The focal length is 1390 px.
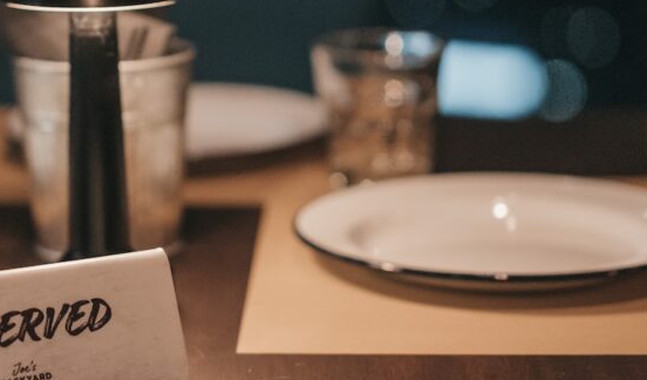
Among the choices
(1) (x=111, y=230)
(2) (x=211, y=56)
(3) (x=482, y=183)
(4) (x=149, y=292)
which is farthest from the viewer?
(2) (x=211, y=56)

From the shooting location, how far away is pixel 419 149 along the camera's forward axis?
55.4 inches

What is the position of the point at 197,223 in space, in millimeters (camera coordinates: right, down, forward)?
(-114, 30, 1255)

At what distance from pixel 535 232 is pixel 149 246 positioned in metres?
0.35

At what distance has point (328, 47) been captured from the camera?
1407mm

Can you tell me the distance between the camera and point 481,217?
127 centimetres

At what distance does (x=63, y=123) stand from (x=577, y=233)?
1.52ft

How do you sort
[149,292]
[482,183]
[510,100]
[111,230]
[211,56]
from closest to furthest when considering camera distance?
[149,292] → [111,230] → [482,183] → [211,56] → [510,100]

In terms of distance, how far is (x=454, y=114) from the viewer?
171 centimetres

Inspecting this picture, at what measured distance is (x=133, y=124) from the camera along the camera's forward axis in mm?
1134

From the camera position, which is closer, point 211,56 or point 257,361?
point 257,361

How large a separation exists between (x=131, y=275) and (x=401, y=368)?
0.62ft

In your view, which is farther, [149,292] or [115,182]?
[115,182]

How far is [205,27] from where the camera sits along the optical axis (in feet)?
7.22

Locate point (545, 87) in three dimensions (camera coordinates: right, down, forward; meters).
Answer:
(0.55, -0.25, 3.45)

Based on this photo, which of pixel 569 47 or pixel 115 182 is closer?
pixel 115 182

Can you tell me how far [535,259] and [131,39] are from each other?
391 millimetres

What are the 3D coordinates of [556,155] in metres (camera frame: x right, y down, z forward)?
(0.25, -0.04, 1.52)

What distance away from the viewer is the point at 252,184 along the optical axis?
1.38 metres

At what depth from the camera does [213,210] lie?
4.24ft

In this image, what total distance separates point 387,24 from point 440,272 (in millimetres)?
2230

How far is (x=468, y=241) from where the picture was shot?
1.23 m

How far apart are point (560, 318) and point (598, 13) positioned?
7.95ft
